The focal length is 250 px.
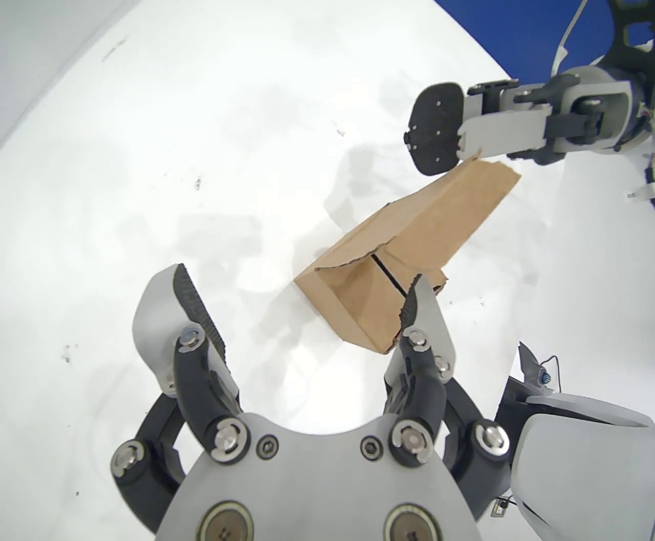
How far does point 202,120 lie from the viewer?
8.82 inches

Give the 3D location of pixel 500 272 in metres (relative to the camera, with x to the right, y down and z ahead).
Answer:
(0.256, -0.007, 0.336)

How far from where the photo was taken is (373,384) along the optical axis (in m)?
0.26

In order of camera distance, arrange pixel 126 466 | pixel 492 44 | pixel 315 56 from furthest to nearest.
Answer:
pixel 492 44 → pixel 315 56 → pixel 126 466

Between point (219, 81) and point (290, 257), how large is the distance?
18.7 centimetres

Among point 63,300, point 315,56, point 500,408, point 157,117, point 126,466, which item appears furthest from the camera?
point 500,408

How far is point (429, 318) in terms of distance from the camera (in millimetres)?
96

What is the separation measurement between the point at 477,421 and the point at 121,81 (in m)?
0.34

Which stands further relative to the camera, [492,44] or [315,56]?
[492,44]

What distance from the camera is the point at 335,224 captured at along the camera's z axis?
26.0 centimetres

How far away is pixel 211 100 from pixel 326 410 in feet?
1.06

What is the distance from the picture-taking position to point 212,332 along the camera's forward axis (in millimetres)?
95

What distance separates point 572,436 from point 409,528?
1.601 ft

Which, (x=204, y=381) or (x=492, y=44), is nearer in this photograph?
(x=204, y=381)

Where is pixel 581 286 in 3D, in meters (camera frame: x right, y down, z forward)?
(1.969, 0.067, 1.700)

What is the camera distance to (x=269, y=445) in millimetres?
60

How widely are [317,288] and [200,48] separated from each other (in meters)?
0.26

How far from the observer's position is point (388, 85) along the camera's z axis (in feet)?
0.96

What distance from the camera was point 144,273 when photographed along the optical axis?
20.2cm

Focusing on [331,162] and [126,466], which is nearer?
[126,466]

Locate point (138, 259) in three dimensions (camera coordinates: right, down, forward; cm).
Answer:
(-15.1, -1.5, 20.1)

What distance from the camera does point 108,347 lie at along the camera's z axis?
0.19m

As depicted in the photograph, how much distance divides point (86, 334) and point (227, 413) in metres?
0.20
